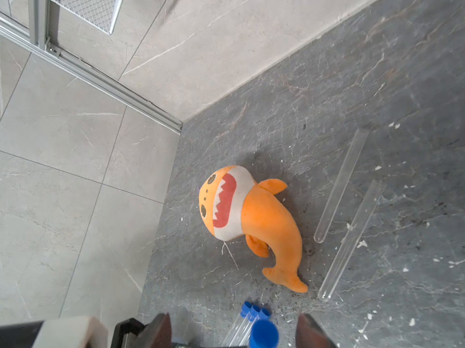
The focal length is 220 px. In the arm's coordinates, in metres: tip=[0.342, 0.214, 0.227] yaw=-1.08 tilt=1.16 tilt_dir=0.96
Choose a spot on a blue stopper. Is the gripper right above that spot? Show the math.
Blue stopper: pixel (265, 337)
Where the gripper would land: (387, 324)
Offset right in the picture: about -0.012 m
Offset up in the picture: about -0.006 m
Picture right, in the arm's axes = (cos(yaw), sin(yaw)) = (cos(-1.08), sin(-1.08)) = (0.471, -0.882)
Picture up, in the arm's axes = (-sin(yaw), cos(yaw)) = (0.882, 0.471)
Move = offset right * picture right + offset up * picture up = -0.012 * (0.471, -0.882) + (-0.006) * (0.882, 0.471) = (-0.011, 0.008) m
Target = tip + move = (0.342, 0.214) + (-0.011, 0.008) = (0.331, 0.222) m
Distance to move = sqrt((-0.011)^2 + 0.008^2) = 0.014 m
Lined up (within 0.02 m)? 0.014 < 0.02, so yes
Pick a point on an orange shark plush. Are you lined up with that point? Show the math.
Orange shark plush: pixel (239, 206)
Where the gripper would land: (387, 324)
Offset right in the picture: about -0.134 m
Offset up in the picture: about 0.144 m
Picture right, in the arm's axes = (cos(yaw), sin(yaw)) = (cos(-1.08), sin(-1.08)) = (0.471, -0.882)
Picture up, in the arm's axes = (-sin(yaw), cos(yaw)) = (0.882, 0.471)
Move = offset right * picture right + offset up * picture up = -0.134 * (0.471, -0.882) + 0.144 * (0.882, 0.471) = (0.064, 0.186) m
Target = tip + move = (0.342, 0.214) + (0.064, 0.186) = (0.406, 0.400) m
Distance to move = sqrt(0.064^2 + 0.186^2) = 0.197 m
Lined up (within 0.02 m)? 0.197 >= 0.02, so no
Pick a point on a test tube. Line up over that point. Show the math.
Test tube: pixel (377, 186)
Where the gripper would land: (387, 324)
Offset right in the picture: about 0.030 m (measured parallel to the ground, though from here the point appears left of the landing spot)
Offset up in the picture: about 0.136 m
Picture right, in the arm's axes = (cos(yaw), sin(yaw)) = (cos(-1.08), sin(-1.08)) = (0.471, -0.882)
Picture up, in the arm's axes = (-sin(yaw), cos(yaw)) = (0.882, 0.471)
Move = offset right * picture right + offset up * picture up = 0.030 * (0.471, -0.882) + 0.136 * (0.882, 0.471) = (0.134, 0.038) m
Target = tip + move = (0.342, 0.214) + (0.134, 0.038) = (0.476, 0.252) m
Distance to move = sqrt(0.134^2 + 0.038^2) = 0.139 m
Lined up before moving (within 0.02 m)? 0.139 >= 0.02, so no
